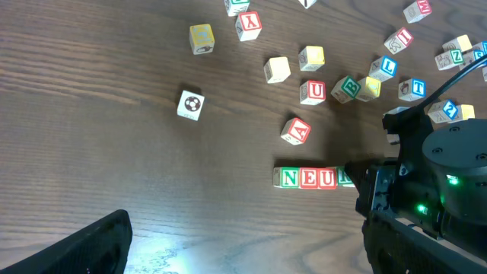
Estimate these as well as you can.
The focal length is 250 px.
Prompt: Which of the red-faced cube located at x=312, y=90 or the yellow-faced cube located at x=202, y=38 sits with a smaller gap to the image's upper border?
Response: the yellow-faced cube

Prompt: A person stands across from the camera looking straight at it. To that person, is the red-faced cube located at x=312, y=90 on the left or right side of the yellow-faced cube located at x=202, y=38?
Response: left

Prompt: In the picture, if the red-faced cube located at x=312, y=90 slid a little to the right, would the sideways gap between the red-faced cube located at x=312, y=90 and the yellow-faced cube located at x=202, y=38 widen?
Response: yes

